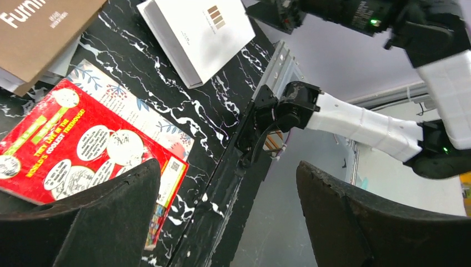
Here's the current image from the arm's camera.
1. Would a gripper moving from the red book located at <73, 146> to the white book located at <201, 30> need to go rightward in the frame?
yes
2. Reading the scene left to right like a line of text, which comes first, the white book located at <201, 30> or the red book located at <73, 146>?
the red book
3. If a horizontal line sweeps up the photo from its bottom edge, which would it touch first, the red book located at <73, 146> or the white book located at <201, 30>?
the red book
